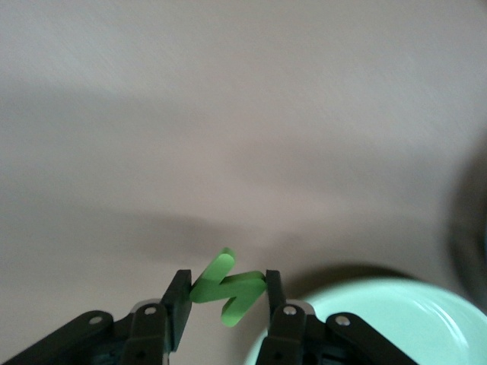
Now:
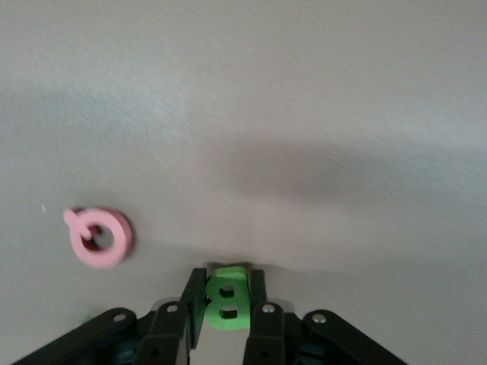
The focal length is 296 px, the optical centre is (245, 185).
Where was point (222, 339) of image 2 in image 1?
out of view
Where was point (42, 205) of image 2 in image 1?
out of view
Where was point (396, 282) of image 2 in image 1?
[86, 12]
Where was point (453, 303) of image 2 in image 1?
[139, 34]
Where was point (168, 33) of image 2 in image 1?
out of view
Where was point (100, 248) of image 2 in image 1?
out of view
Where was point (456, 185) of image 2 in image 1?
out of view
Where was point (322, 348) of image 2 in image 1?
on the gripper
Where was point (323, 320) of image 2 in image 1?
on the gripper
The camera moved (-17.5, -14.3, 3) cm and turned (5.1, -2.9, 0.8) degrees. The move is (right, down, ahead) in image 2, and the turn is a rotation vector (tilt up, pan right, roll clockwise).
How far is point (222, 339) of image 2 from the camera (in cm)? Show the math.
Match in image 1: out of view, so can't triangulate
Estimated depth: about 17.5 cm
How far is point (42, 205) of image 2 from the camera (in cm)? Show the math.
Match in image 1: out of view, so can't triangulate
Estimated depth: about 16.8 cm
